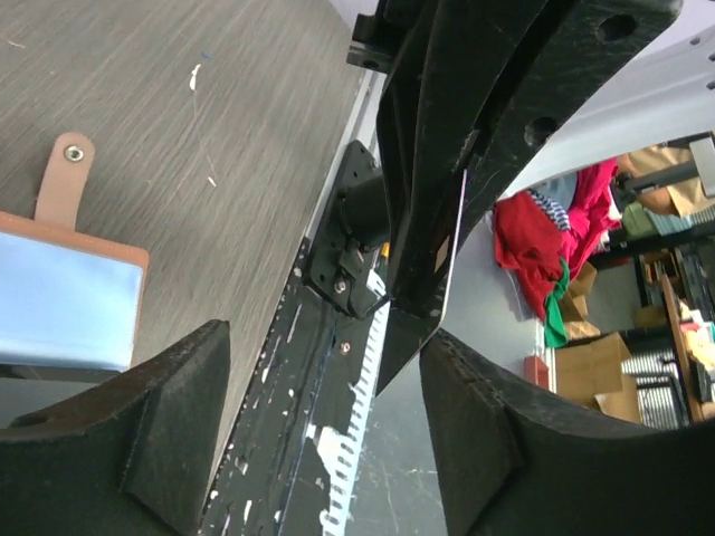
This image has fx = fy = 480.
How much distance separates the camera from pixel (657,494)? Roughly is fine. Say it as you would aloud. five centimetres
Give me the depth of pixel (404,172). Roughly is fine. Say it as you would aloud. seventeen centimetres
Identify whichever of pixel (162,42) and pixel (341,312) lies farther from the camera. pixel (341,312)
